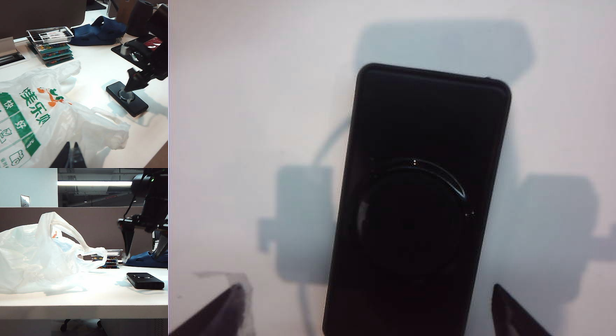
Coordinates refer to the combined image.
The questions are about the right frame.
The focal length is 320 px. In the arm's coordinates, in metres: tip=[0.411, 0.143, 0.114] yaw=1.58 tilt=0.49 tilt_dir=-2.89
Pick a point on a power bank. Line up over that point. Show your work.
Power bank: at (420, 196)
Where the gripper would land: (394, 237)
Error right in the image ≈ 0.012 m
Error up in the image ≈ 0.020 m
Image right, in the arm's axes = (cos(yaw), sin(yaw)) = (cos(1.58), sin(1.58)) = (-0.009, 1.000)
Image up, in the arm's axes = (-sin(yaw), cos(yaw)) = (-1.000, -0.009)
Move = error right × image right + error up × image up = 0.012 × (-0.009, 1.000) + 0.020 × (-1.000, -0.009) = (-0.020, 0.012) m
Goal = tip + move = (0.411, 0.143) + (-0.020, 0.012) = (0.391, 0.155) m
Length of the move = √((-0.020)² + 0.012²) = 0.023 m
Already lined up (within 0.02 m)? 0.023 ≥ 0.02, so no
